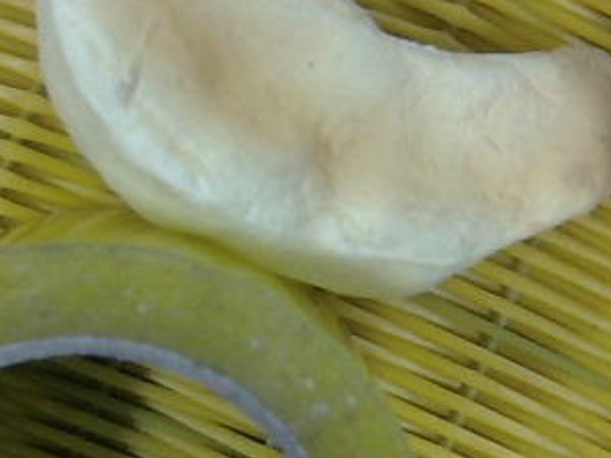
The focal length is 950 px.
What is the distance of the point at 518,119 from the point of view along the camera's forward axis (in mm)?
162

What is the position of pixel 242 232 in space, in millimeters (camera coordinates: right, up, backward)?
(-10, -1, -147)

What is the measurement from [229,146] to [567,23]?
3.06 inches

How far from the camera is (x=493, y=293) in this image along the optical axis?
0.631 feet

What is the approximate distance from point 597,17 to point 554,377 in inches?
2.80

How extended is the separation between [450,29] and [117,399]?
9.8 cm

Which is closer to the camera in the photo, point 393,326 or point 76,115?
point 76,115

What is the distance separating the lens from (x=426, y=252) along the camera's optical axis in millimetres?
154

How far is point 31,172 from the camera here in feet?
0.614

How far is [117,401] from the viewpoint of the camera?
0.191 meters

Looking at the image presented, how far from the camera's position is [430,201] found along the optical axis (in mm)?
154

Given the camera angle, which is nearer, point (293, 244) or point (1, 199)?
point (293, 244)

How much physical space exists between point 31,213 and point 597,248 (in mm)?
112

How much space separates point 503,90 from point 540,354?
59 mm

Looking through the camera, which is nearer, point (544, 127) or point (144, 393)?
point (544, 127)

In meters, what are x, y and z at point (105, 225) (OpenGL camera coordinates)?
(-0.034, 0.001, -0.161)

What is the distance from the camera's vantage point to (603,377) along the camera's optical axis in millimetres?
194

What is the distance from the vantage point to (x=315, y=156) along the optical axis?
5.83 inches

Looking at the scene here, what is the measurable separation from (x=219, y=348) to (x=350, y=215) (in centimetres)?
3.0

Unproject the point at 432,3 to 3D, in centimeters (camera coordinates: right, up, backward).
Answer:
(2.3, 4.2, -18.2)

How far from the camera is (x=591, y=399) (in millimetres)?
195
